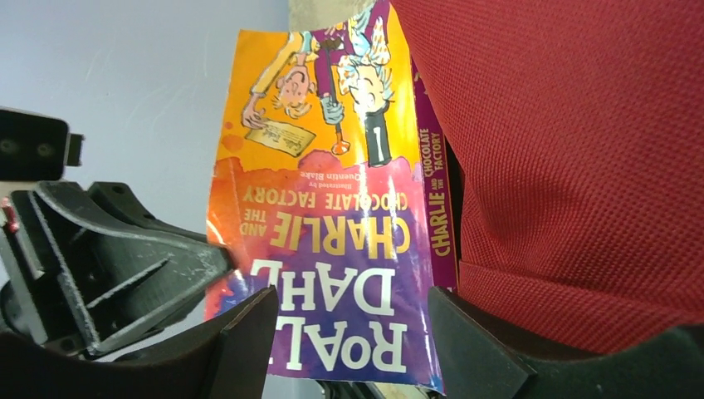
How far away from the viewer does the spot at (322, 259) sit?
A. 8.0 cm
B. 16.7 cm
B
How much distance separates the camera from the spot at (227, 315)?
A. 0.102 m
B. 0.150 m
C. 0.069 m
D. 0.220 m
A
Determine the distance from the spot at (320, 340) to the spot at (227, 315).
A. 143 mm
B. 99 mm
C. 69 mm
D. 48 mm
C
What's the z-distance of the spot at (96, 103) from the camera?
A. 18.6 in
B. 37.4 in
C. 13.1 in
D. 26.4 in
A
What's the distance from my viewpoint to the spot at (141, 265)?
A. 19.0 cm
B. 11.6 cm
A
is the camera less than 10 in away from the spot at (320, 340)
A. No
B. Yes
B
